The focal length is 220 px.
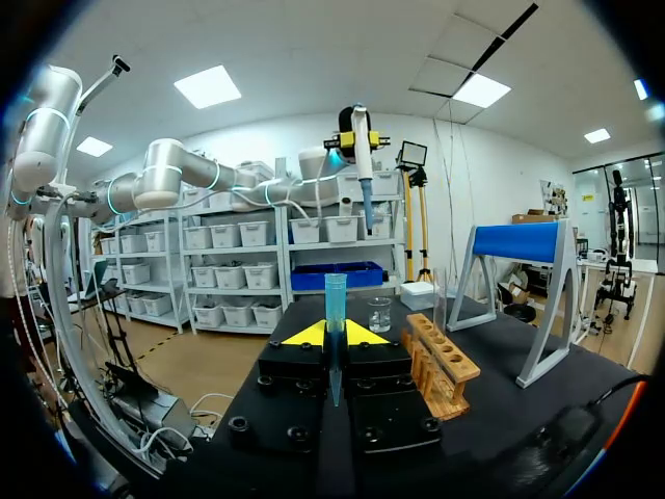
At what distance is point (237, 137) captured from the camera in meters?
2.471

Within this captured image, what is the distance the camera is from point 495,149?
8.612 ft

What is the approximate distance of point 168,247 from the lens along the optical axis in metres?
1.903

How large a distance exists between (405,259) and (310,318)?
4.993 feet

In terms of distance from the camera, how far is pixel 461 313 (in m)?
0.580

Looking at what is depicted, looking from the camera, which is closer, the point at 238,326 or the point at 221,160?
the point at 238,326

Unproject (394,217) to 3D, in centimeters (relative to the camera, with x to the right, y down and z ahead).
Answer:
(64.4, -27.9, 239.3)

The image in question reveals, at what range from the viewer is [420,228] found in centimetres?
251.6

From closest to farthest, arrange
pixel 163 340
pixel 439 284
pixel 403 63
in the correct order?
pixel 439 284 → pixel 403 63 → pixel 163 340

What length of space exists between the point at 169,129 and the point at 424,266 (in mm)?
3709

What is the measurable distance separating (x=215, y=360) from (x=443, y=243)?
2.851 meters

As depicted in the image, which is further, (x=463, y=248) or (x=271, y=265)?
(x=463, y=248)

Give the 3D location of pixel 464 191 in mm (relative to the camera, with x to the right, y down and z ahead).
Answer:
(1769, -702, 2603)

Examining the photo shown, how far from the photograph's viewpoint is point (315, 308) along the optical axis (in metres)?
0.793

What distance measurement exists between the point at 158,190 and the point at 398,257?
238.5 cm

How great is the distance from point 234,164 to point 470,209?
3.204 m

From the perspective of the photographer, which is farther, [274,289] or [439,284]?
[274,289]

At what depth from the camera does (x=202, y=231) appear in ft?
6.437

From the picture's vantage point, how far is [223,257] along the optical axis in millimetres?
2450

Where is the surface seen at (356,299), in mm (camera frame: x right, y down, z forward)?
(82, 233, 870)

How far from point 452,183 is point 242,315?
301.4 centimetres

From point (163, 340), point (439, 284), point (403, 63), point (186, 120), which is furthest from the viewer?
point (186, 120)

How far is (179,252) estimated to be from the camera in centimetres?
215.0
